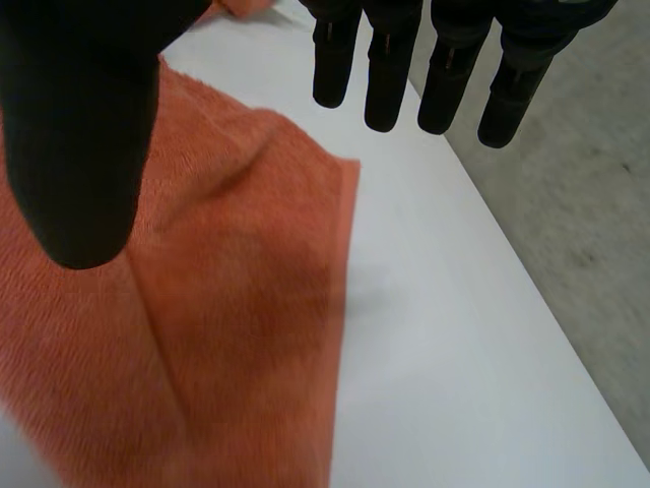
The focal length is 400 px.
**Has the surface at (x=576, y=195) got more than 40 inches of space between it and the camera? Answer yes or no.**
No

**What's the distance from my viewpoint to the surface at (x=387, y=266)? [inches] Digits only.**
15.1

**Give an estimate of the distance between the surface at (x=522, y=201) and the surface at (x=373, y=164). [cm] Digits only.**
25.0

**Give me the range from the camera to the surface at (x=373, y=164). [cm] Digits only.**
48.4

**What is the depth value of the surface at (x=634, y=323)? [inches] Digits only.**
19.1

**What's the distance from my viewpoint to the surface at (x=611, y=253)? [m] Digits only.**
0.500

